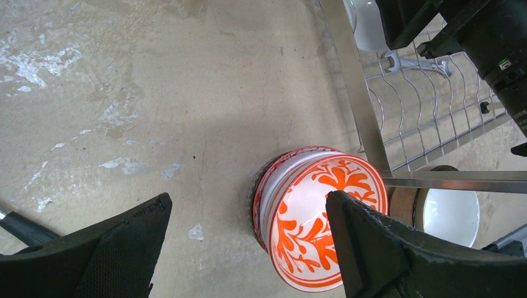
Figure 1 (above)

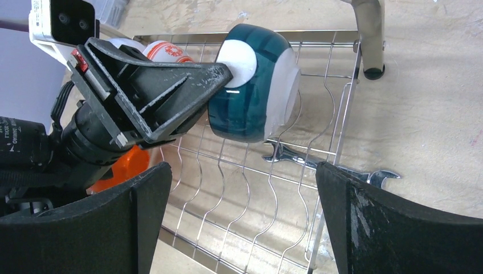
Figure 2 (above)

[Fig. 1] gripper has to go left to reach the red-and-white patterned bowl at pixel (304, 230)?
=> no
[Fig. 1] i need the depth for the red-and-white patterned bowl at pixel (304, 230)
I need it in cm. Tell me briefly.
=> 25.3 cm from the camera.
